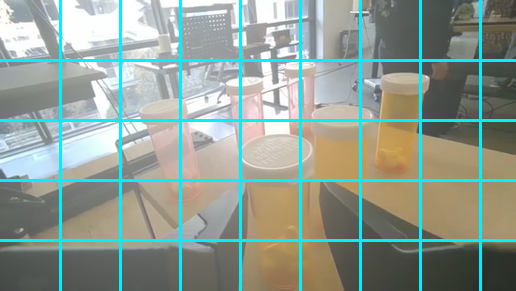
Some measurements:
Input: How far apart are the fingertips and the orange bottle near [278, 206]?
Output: about 0.7 in
